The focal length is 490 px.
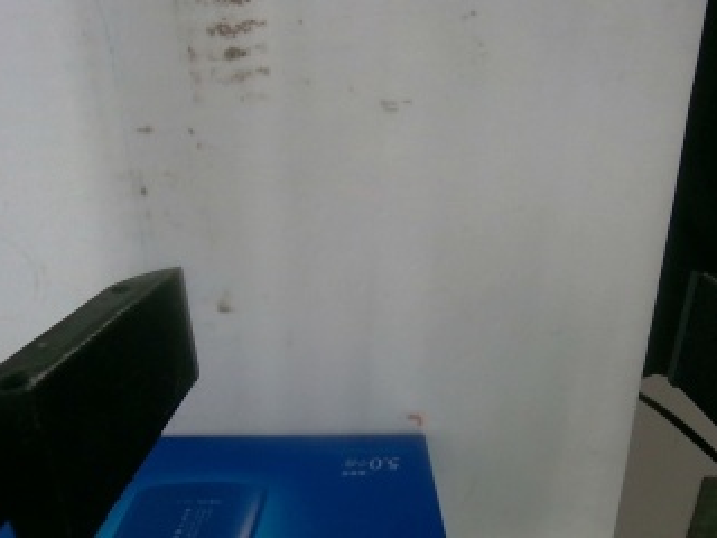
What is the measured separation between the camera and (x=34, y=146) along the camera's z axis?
257mm

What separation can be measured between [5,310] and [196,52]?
7.12 inches

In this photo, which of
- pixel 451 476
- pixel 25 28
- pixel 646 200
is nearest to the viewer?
pixel 25 28

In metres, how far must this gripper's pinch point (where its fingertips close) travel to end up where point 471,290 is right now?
0.176

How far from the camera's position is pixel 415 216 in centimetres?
26.8

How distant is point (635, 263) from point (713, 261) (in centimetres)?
5.4

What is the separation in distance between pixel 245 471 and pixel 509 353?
17.0cm

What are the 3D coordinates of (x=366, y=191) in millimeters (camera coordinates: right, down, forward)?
(5, -42, 264)

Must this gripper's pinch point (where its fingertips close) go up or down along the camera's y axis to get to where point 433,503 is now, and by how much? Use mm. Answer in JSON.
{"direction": "down", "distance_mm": 117}

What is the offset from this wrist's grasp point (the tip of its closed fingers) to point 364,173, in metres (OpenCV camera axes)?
(-0.012, -0.059, 0.148)

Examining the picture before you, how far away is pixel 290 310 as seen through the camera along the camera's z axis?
0.931 feet

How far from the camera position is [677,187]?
0.266m

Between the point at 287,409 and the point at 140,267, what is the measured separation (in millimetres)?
120

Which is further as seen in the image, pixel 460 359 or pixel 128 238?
pixel 460 359

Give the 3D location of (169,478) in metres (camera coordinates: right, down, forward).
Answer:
(-0.104, 0.116, 0.274)

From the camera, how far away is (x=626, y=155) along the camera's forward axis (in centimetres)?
25.9

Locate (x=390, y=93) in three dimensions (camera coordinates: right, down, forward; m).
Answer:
(0.017, -0.090, 0.249)

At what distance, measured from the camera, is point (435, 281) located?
0.279 m

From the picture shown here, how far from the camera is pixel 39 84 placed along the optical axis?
0.248 metres

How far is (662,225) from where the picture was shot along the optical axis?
0.270m

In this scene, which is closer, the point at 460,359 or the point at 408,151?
the point at 408,151

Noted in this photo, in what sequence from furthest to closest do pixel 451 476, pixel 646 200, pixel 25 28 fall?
pixel 451 476 → pixel 646 200 → pixel 25 28

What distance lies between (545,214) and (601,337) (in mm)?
88

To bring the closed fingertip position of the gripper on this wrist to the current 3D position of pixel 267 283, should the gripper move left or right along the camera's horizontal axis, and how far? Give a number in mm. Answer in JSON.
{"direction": "left", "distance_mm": 66}

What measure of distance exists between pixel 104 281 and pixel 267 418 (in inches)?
4.88

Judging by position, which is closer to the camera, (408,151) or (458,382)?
(408,151)

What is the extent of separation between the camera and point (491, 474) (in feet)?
1.044
